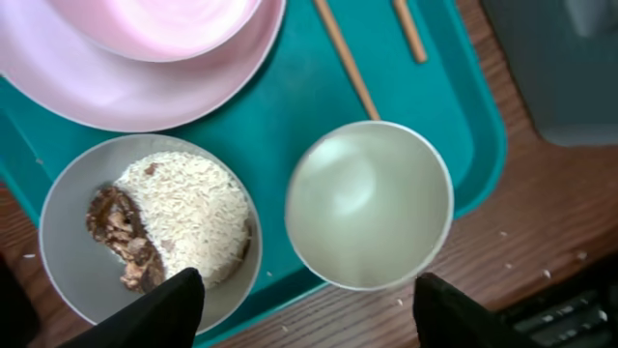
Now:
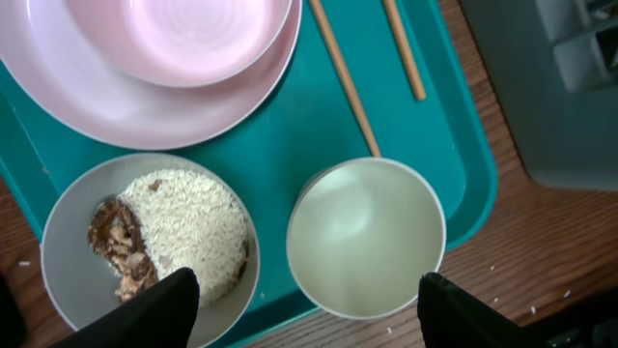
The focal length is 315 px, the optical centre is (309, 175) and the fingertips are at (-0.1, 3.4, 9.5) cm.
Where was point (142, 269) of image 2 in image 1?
[144, 254]
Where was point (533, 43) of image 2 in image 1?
out of view
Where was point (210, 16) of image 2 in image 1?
out of view
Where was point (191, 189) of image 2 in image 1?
[188, 171]
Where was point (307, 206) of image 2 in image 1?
[307, 179]
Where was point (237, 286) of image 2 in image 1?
[242, 266]
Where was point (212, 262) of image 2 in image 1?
[215, 243]
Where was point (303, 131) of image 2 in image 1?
[299, 102]
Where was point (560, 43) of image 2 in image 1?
out of view
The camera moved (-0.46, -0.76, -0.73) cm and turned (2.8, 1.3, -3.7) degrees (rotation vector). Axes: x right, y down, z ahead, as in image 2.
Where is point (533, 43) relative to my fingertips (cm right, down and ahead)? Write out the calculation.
In image 1: out of view, so can't triangulate
Depth by eye ≈ 18.9 cm
Right of the camera ≈ 13.6 cm
Down from the camera ≈ -8.0 cm
Offset = (right, down, depth) - fingertips = (13.6, -8.0, 18.9) - (-0.1, 3.4, 9.5) = (13.7, -11.4, 9.4) cm
Between the fingers? no
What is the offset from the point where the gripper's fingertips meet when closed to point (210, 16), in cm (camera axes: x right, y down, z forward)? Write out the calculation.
In image 1: out of view, so can't triangulate
Depth by eye ≈ 20.4 cm
Right of the camera = (x - centre x) * depth / focal length = (210 - 309) * 20.4 / 315 = -6.4 cm
Down from the camera = (y - centre y) * depth / focal length = (16 - 175) * 20.4 / 315 = -10.3 cm
Offset = (right, down, depth) - fingertips = (-6.4, -10.3, 20.4) - (-0.1, 3.4, 9.5) = (-6.3, -13.7, 10.9) cm
Between the fingers? no
